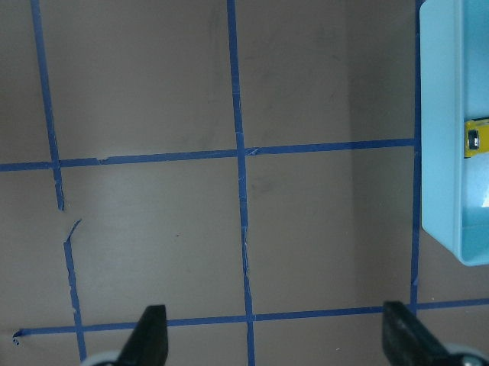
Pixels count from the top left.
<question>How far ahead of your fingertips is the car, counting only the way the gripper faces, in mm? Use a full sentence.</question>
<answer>Depth-wise, along the approach, the car lies in front of the fingers by 292 mm.</answer>
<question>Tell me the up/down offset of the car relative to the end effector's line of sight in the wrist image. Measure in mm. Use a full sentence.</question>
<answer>The up/down move of the end effector in its own frame that lines it up with the car is 87 mm up.</answer>
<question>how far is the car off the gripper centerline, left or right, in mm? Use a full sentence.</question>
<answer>The arm's lateral step to align the jaws with the car is 273 mm right.</answer>
